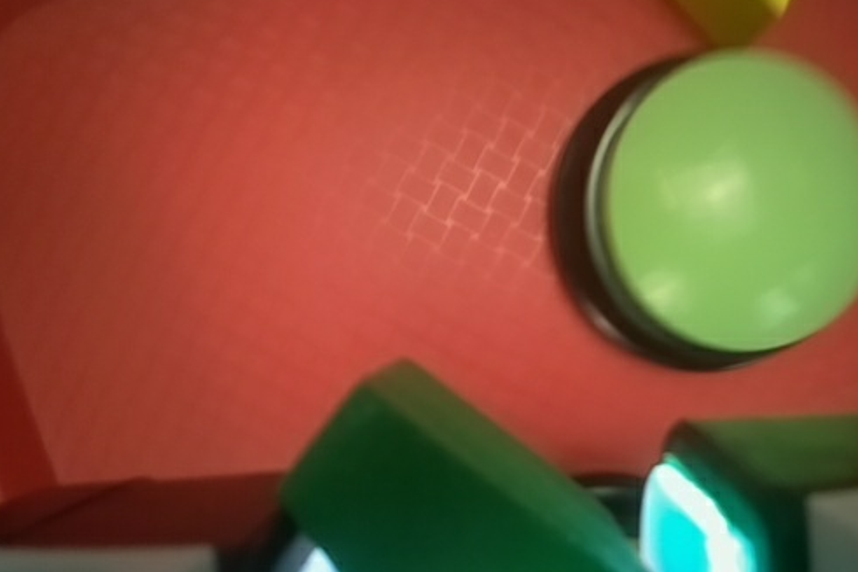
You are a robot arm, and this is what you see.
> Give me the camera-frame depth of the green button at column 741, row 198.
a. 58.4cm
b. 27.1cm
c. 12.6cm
c
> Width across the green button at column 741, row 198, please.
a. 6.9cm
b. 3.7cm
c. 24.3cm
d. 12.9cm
a
